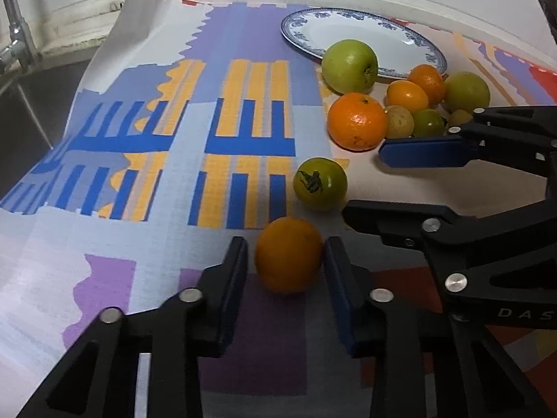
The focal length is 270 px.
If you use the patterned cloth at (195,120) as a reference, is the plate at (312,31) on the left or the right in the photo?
right
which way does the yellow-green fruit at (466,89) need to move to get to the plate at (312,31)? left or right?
left
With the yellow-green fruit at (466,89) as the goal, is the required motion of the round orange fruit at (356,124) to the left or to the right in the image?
right
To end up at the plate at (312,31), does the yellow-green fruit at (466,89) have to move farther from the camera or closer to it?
farther
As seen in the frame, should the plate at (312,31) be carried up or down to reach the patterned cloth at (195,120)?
down
